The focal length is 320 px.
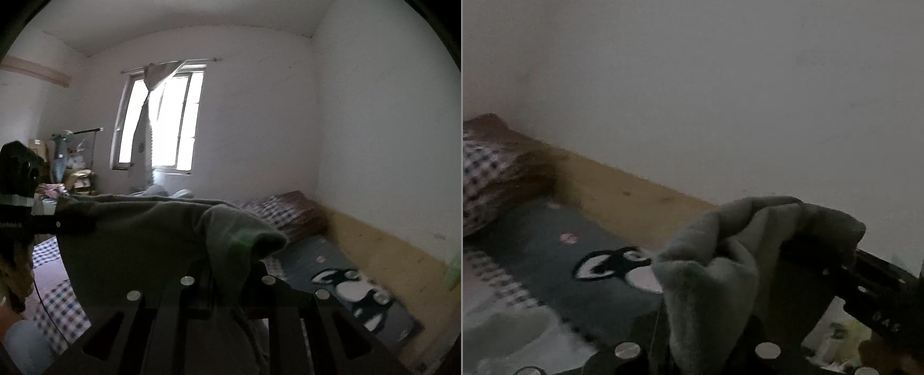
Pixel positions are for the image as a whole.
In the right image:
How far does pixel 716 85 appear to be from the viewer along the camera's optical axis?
1.009 metres

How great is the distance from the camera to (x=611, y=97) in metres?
1.173

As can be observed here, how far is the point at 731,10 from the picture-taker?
3.190 ft

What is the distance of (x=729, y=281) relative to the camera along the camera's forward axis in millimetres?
77

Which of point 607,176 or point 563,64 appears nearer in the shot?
point 607,176

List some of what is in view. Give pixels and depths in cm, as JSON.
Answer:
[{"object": "wooden side board", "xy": [621, 192], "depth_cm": 109.0}, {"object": "grey-green garment", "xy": [715, 277], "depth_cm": 7.6}]

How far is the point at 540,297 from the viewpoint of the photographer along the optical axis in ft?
2.619

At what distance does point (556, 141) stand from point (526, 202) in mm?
346

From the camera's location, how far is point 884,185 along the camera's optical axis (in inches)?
32.14

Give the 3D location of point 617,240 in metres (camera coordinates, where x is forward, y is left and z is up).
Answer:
(1.002, 0.242, -0.165)

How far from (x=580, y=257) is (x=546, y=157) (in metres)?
0.471

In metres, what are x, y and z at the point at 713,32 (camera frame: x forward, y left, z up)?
(1.002, -0.068, 0.523)

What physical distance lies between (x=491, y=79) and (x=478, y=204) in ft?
2.239

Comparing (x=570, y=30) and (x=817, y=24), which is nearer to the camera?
(x=817, y=24)

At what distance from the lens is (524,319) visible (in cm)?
59.7

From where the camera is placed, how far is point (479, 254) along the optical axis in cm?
91.5

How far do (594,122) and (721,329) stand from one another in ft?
4.055
